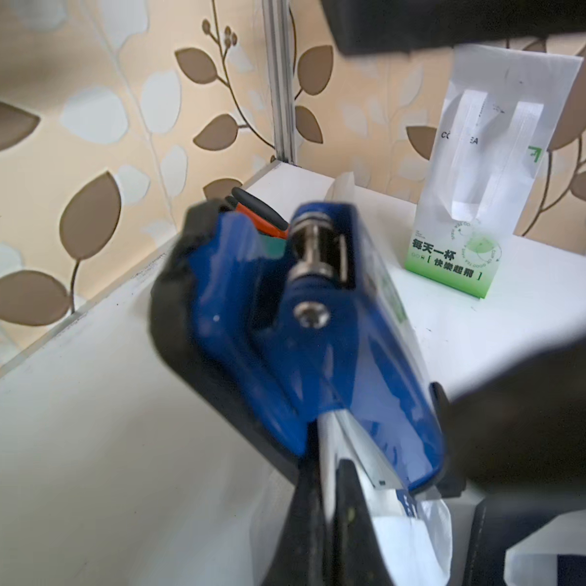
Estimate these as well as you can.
**Set the gripper width for the green bag: how wide is it?**
5 inches

**What's the distance to the green bag from the camera position?**
15 inches

